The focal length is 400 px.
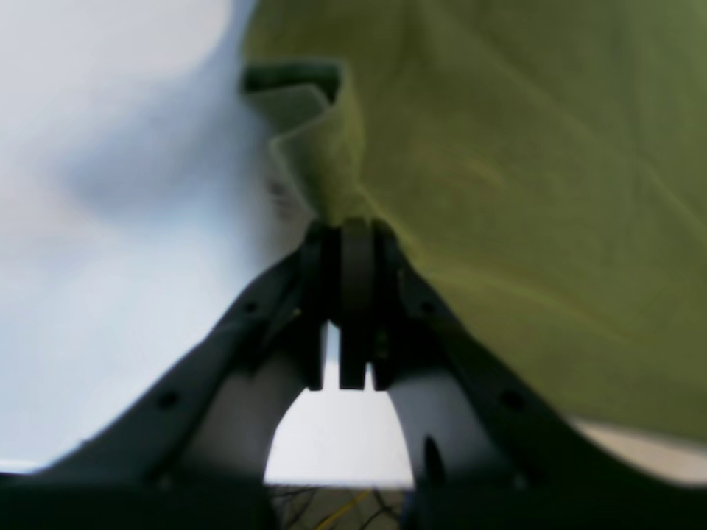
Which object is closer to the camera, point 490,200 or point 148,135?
point 148,135

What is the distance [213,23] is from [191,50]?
0.012 meters

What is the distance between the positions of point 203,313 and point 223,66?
0.079m

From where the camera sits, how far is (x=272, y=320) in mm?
83

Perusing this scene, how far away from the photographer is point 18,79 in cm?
10.5

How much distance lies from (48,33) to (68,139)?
0.095 feet

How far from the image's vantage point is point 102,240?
0.115 meters

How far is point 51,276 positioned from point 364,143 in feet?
0.350

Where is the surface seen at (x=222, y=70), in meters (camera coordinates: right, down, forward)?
(-0.042, -0.062, 0.127)

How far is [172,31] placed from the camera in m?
0.121

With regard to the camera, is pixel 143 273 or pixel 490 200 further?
pixel 490 200

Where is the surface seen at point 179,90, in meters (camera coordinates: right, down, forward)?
(-0.054, -0.054, 0.122)

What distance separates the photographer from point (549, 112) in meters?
0.178

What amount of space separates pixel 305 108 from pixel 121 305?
0.270 ft

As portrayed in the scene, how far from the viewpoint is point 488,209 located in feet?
0.556

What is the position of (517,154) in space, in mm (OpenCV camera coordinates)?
(70, -47, 173)

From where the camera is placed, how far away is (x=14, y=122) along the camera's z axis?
0.106 metres

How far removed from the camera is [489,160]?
0.551ft

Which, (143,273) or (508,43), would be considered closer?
(143,273)

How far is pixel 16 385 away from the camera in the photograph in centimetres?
10.7

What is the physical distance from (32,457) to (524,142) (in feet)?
0.677
